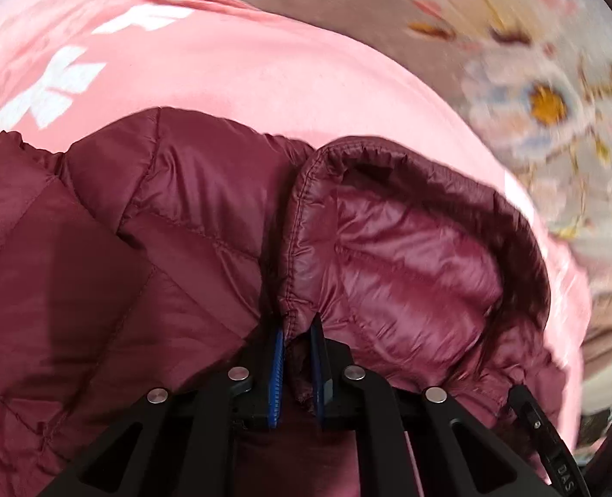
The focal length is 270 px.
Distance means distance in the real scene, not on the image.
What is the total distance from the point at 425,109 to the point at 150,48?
297 mm

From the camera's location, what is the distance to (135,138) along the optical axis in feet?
0.358

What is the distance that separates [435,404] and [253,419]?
0.050 m

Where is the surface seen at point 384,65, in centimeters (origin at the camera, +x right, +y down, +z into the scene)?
(9.5, -21.7, 25.2)

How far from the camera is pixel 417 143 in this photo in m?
0.223

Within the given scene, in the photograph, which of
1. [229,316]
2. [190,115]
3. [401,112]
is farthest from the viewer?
[401,112]

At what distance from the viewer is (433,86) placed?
283 mm

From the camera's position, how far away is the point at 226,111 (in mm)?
165

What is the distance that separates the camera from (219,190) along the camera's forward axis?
117 mm

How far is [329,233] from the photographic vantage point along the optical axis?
0.386ft

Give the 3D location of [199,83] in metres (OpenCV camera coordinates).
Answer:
(-0.081, -0.129, 0.164)

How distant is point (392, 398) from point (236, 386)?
43mm

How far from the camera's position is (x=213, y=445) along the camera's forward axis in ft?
0.143

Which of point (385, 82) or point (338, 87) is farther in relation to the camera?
point (385, 82)

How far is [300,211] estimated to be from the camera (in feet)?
0.360

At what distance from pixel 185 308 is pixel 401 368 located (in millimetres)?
113

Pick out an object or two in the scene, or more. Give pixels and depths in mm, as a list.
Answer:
- maroon puffer jacket (132,275): 88 mm
